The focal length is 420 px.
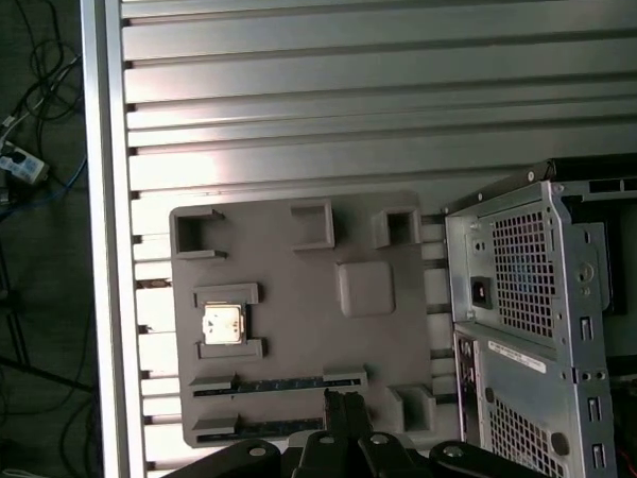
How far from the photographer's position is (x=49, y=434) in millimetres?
1174

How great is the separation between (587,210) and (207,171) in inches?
11.48

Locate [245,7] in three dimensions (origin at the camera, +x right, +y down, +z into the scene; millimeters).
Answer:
(-67, -211, 386)

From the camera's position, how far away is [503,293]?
300 mm

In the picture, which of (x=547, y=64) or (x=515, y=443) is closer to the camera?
(x=515, y=443)

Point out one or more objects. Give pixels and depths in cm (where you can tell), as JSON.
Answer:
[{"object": "grey tray", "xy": [294, 255]}, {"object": "slatted desk", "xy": [346, 95], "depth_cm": 38.3}, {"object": "cpu", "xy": [224, 326], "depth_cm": 34.8}]

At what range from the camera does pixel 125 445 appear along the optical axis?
14.17 inches

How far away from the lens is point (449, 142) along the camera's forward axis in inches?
15.04

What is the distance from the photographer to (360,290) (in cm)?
22.6

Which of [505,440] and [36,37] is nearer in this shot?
[505,440]

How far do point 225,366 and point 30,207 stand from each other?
1.155m

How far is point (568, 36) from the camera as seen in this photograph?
0.391 meters

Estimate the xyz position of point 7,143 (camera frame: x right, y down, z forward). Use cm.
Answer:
(-88.4, -27.0, 117.9)

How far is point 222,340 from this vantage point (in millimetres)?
347

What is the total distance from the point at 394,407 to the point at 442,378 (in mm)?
63

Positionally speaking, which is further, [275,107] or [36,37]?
[36,37]

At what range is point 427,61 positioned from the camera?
38.6 centimetres

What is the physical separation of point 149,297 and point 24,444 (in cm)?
119.3
